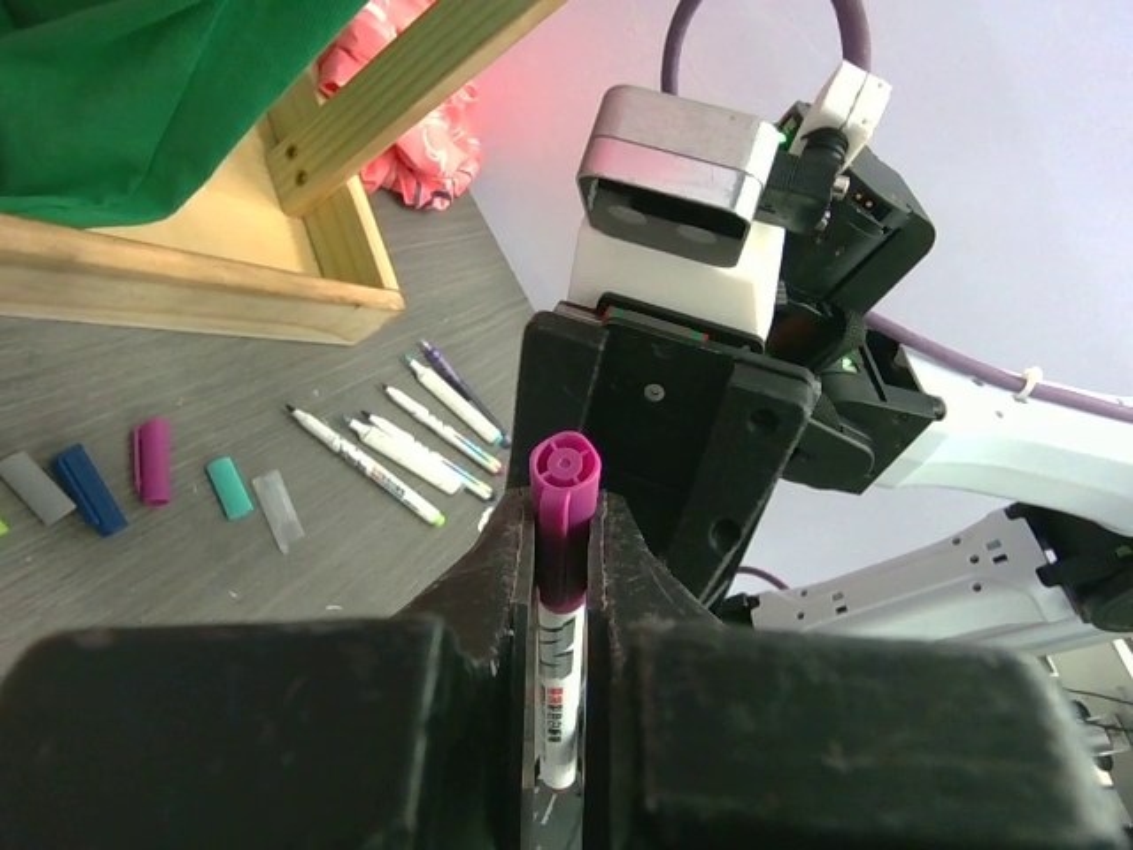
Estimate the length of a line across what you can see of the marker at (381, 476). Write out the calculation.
True span ≈ 13.2 cm
Edges: (287, 406), (443, 523)
Span in the image = sqrt((443 - 287)^2 + (523 - 406)^2) = 195 px
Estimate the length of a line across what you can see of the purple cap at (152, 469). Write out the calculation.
True span ≈ 4.1 cm
Edges: (152, 420), (152, 505)
Span in the image = 505 - 420 = 85 px
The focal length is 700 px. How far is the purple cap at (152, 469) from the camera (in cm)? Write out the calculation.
Depth = focal length * true span / span in the image = 700 * 4.1 / 85 = 33.8 cm
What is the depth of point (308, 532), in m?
0.39
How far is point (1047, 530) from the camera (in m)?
0.43
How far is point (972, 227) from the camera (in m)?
0.65
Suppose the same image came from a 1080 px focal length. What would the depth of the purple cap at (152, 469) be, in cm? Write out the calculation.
Depth = focal length * true span / span in the image = 1080 * 4.1 / 85 = 52.1 cm
